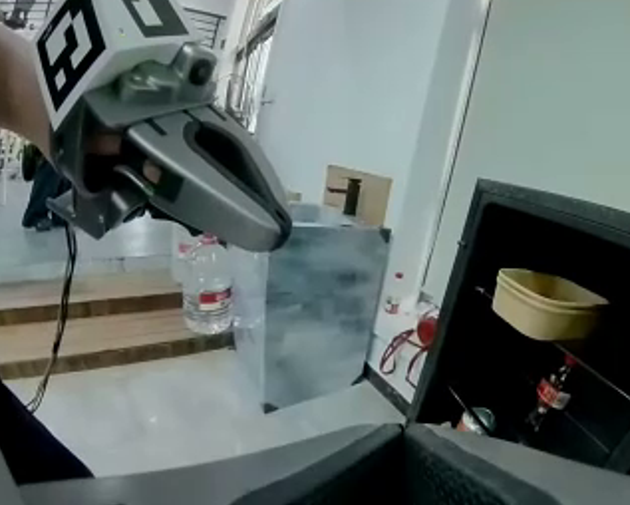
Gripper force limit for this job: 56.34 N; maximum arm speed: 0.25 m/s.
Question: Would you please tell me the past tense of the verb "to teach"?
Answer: Taught.

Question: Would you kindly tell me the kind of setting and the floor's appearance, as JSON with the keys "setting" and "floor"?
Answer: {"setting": "indoor room", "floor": "pale and smooth"}

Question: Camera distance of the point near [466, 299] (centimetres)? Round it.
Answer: Looks like 47 centimeters.

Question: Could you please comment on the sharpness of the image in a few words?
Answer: Somewhat soft and slightly blurry.

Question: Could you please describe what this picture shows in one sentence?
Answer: A grey gripper device with black-and-white square markers is held up in a bright room, near a large clear bottle, a grey box-like stand and an open dark cabinet holding a beige tub and a bottle with a red label.

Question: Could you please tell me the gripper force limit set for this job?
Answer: The gripper force limit is 56.34 N.

